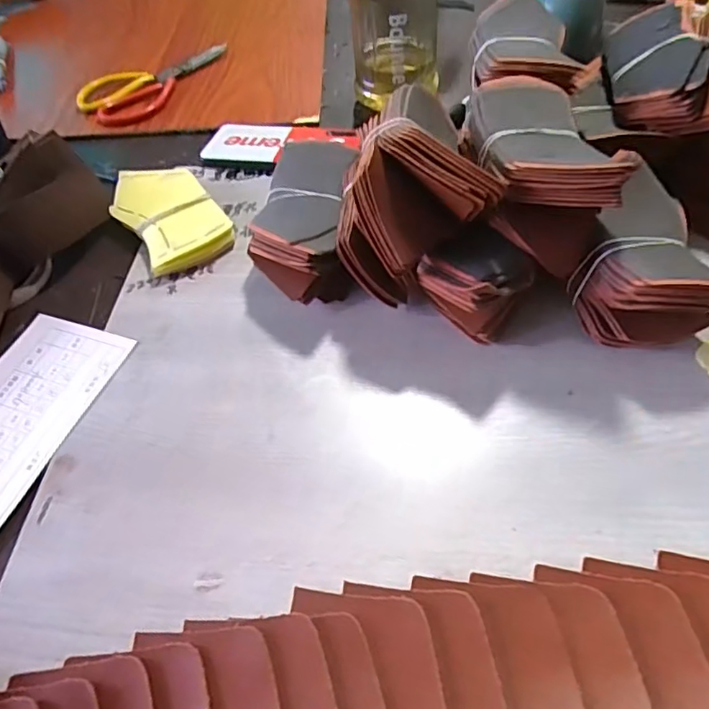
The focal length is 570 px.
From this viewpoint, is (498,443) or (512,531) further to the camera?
(498,443)

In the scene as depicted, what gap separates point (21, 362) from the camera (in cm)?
44.0

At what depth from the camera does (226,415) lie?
39.1cm

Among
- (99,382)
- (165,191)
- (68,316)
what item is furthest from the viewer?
(165,191)

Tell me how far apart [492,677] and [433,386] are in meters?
0.18

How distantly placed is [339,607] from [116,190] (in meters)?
0.43

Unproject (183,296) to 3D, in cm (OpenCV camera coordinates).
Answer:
(-14.3, -4.8, 47.8)

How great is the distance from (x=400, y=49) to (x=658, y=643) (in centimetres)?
56.0

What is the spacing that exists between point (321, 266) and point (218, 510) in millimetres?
198

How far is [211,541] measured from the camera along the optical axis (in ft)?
1.12

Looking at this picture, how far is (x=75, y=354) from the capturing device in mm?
440

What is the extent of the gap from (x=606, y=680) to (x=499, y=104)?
0.36 meters

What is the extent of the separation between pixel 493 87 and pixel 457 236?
0.383 ft

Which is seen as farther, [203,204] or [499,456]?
[203,204]

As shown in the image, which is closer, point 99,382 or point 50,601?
point 50,601

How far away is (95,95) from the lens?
2.181 ft

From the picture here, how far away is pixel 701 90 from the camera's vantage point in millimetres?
430

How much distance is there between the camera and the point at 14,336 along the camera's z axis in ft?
1.50

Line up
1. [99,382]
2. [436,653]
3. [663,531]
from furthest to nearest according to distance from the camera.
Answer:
[99,382] → [663,531] → [436,653]

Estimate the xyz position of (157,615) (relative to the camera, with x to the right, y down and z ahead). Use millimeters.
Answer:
(-111, 146, 321)

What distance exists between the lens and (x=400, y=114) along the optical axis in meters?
0.40

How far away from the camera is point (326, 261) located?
44.7 centimetres

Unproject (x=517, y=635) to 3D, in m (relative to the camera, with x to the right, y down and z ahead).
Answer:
(0.083, 0.143, 0.291)
